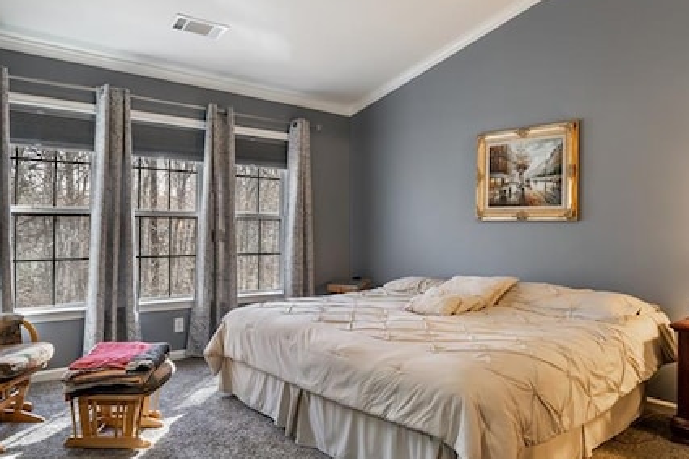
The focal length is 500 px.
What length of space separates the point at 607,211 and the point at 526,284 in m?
0.80

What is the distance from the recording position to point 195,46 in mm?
4011

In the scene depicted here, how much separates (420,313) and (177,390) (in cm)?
188

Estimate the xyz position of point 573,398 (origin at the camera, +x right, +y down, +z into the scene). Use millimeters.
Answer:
(1031, 765, 2343)

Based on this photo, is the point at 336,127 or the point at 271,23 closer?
the point at 271,23

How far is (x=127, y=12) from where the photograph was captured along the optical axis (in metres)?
3.43

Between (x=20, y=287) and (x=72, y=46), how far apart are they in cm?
196

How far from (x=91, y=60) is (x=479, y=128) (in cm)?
339

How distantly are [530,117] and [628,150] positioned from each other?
2.58 ft

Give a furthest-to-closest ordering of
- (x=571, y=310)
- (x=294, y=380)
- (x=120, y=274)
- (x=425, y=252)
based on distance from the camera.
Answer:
(x=425, y=252)
(x=120, y=274)
(x=571, y=310)
(x=294, y=380)

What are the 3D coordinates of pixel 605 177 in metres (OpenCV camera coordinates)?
(1.93, -0.39, 3.84)

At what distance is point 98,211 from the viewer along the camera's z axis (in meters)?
3.83

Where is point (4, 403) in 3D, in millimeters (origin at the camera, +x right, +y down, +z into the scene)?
(-1997, 1015, 2772)

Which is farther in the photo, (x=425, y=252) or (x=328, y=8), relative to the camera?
(x=425, y=252)

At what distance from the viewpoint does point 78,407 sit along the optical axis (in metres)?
2.64

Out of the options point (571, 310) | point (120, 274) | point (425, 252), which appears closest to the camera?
point (571, 310)

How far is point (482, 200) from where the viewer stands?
176 inches

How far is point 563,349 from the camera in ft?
8.24

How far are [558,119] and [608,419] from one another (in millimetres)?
2260

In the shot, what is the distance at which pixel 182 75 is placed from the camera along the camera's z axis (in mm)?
4444

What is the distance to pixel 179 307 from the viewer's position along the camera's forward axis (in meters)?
4.48

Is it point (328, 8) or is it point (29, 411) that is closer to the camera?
point (29, 411)

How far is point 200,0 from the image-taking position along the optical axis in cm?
342
